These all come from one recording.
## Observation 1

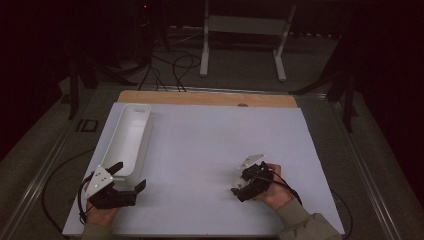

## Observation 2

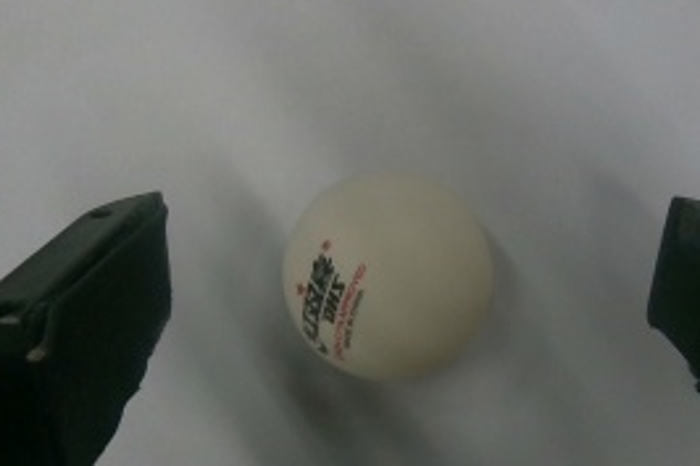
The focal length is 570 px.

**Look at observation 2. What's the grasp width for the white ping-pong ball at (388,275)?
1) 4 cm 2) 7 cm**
1

